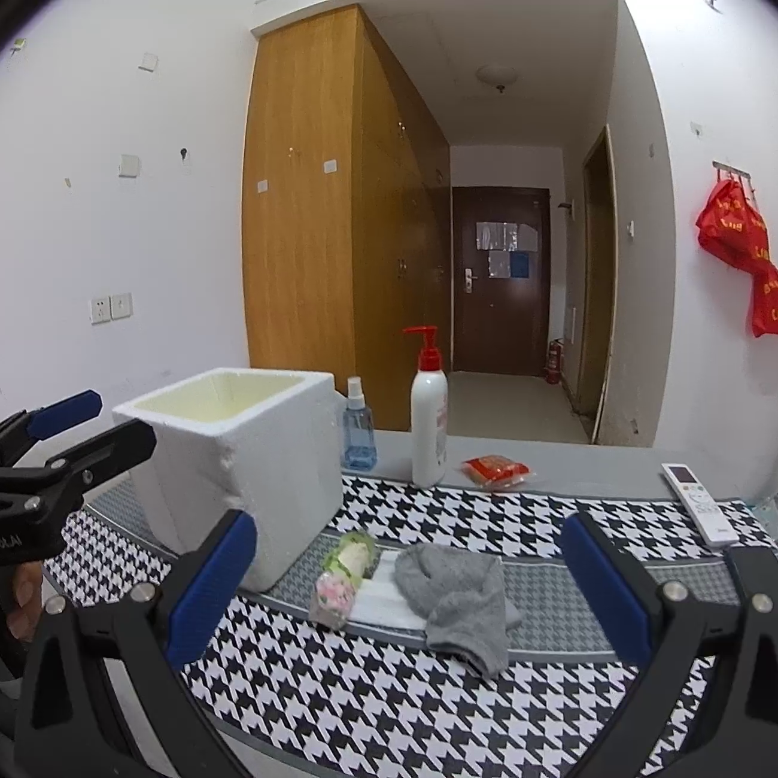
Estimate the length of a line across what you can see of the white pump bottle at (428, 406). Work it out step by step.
Physical span ≈ 4.7 cm
Opposite edges: (410, 407), (448, 405)
Span in the image = √((448 − 410)² + (407 − 405)²) = 38 px
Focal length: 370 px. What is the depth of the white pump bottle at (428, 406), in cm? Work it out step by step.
Depth = focal length × physical span / span in the image = 370 × 4.7 / 38 = 45.8 cm
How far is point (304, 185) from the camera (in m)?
1.35
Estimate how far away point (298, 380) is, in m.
0.38
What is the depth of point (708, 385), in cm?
106.0
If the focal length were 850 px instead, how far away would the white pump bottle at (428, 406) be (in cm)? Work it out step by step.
Depth = focal length × physical span / span in the image = 850 × 4.7 / 38 = 105.1 cm
